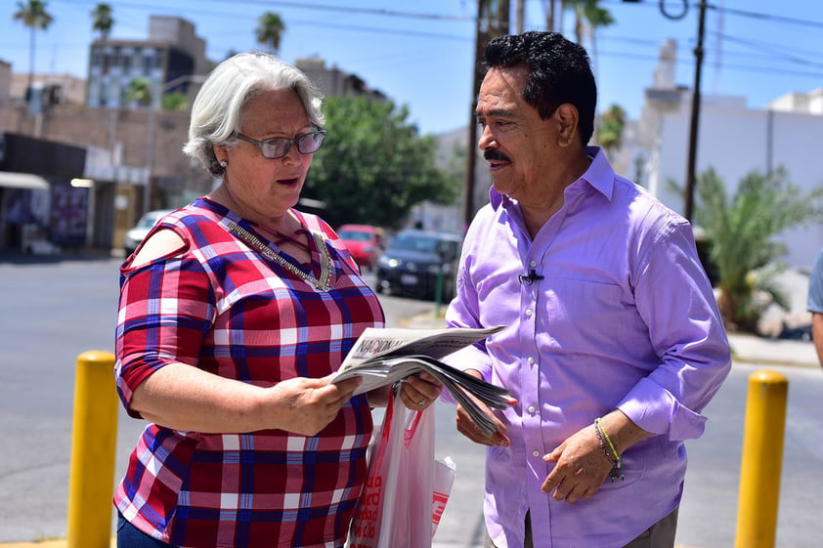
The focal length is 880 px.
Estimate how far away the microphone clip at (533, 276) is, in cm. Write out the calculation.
Endpoints: (518, 277), (544, 277)
True size ~ 6.6 cm
Size in the image = 544 - 518 = 26 px
Distance from the camera = focal length * true size / size in the image = 880 * 6.6 / 26 = 223.4 cm
